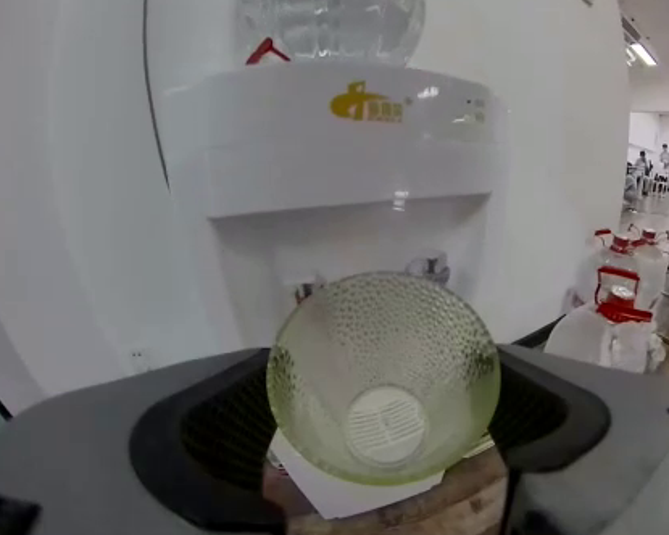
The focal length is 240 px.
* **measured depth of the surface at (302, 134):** 15.2cm.
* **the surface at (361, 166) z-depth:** 16.6cm.
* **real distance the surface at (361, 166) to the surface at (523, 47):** 70.2cm.
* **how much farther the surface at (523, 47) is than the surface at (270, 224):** 14.9cm.
